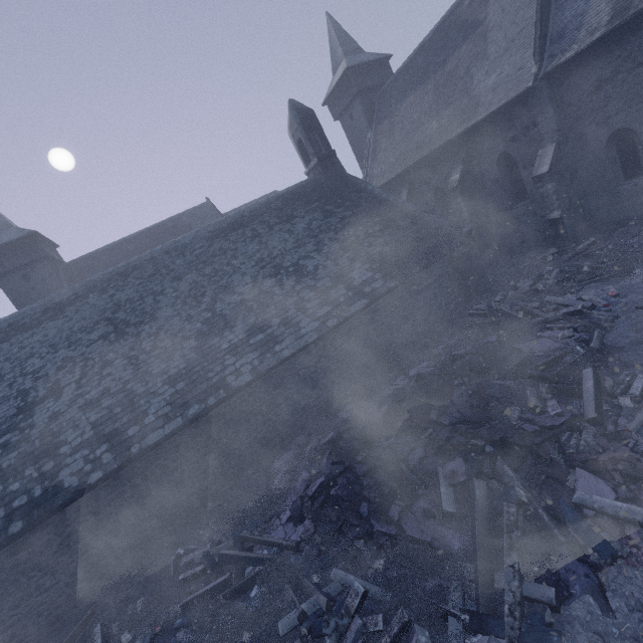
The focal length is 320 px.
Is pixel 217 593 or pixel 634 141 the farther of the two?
pixel 634 141

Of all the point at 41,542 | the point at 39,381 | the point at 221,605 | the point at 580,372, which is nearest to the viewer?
the point at 221,605

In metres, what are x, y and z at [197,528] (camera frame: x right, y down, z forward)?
(-3.75, 6.28, 9.73)

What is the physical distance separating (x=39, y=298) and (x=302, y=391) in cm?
2229

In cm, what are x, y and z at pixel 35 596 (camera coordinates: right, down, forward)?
(-771, 741, 867)

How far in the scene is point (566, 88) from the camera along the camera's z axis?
1234cm

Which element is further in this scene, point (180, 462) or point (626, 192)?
point (626, 192)

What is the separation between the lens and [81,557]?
9055 mm

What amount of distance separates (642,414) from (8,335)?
65.4ft

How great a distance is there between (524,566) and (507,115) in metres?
16.6

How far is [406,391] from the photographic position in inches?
398

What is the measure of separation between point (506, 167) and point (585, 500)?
15.4 m

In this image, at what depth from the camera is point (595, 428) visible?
6215 mm

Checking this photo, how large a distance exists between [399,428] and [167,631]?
678cm

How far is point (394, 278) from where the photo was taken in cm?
1277

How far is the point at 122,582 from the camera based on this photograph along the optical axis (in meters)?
8.57

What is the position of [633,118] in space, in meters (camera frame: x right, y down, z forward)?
(10.95, -7.14, 11.29)

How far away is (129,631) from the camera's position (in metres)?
7.08

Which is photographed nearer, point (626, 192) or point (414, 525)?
point (414, 525)

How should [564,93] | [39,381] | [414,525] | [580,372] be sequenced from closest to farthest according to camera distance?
[414,525] < [580,372] < [39,381] < [564,93]

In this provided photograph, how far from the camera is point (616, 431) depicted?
19.5ft

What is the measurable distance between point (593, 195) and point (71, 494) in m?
21.2

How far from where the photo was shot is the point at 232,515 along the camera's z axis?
9.11 meters
